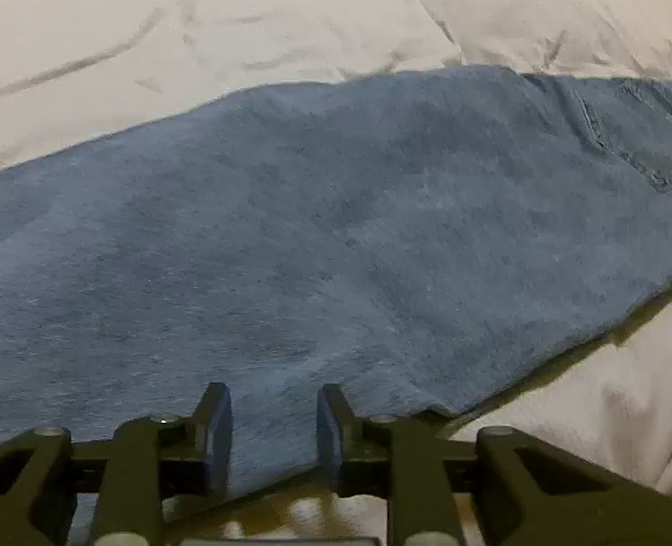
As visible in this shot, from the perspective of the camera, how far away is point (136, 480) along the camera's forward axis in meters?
0.075

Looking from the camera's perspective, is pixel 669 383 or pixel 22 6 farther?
pixel 22 6

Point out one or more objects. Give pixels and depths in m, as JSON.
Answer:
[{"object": "white rumpled duvet", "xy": [159, 7], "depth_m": 0.504}]

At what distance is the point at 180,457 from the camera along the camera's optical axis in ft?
0.307

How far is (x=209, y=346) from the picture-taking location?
0.198 metres

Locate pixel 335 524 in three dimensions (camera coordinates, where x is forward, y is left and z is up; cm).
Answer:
(16.2, -0.1, -8.4)

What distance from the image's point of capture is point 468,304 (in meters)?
0.246

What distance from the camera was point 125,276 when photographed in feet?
0.669

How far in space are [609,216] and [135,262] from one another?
0.300 metres

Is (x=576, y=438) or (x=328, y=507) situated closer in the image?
(x=328, y=507)

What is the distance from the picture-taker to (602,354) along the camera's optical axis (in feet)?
0.796

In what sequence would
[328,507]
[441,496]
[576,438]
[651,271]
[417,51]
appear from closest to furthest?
[441,496] → [328,507] → [576,438] → [651,271] → [417,51]

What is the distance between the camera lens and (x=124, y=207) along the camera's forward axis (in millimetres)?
220

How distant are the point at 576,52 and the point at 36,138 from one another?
616 mm

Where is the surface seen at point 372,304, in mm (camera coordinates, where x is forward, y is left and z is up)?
(231, -16, -14)

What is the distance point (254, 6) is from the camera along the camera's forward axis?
0.543m

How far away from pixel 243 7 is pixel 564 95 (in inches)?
14.10

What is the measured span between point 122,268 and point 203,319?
41mm
